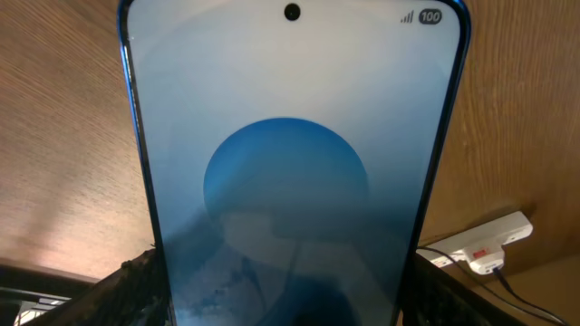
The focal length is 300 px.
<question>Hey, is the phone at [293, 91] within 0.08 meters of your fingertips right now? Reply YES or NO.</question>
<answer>YES</answer>
